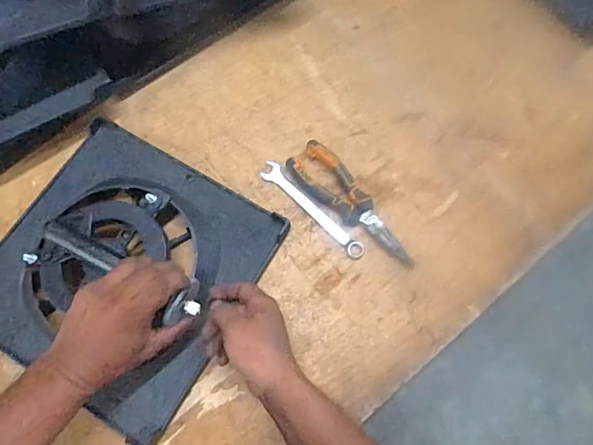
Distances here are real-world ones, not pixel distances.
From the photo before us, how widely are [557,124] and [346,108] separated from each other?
11.85 inches

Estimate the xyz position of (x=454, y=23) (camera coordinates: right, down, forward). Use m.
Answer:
(0.247, -0.311, 0.674)

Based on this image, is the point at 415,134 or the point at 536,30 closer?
the point at 415,134

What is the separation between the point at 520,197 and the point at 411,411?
0.90 m

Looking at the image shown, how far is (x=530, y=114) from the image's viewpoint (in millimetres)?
622

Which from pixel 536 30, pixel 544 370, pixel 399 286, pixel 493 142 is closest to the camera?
pixel 399 286

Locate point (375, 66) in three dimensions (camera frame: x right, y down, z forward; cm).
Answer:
(11.9, -23.5, 65.5)

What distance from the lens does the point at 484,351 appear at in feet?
4.16

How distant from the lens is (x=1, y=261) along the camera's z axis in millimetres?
549

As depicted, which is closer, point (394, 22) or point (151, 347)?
point (151, 347)

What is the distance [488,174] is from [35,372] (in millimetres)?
562

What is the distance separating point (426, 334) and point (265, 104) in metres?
0.38

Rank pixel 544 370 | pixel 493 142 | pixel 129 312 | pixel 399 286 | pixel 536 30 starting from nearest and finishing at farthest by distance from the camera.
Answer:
1. pixel 129 312
2. pixel 399 286
3. pixel 493 142
4. pixel 536 30
5. pixel 544 370

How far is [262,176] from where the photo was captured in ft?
1.95

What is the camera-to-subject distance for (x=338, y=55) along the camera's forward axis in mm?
656

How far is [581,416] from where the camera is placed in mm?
1227

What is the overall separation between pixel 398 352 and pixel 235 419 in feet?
0.67

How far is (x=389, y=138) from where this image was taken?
2.024 ft

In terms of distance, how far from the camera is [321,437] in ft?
1.32

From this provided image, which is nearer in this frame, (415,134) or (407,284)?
(407,284)

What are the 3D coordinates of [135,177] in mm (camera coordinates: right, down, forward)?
(-204, -57, 568)

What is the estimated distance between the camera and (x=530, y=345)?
1.25m

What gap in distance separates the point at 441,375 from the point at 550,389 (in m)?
0.30
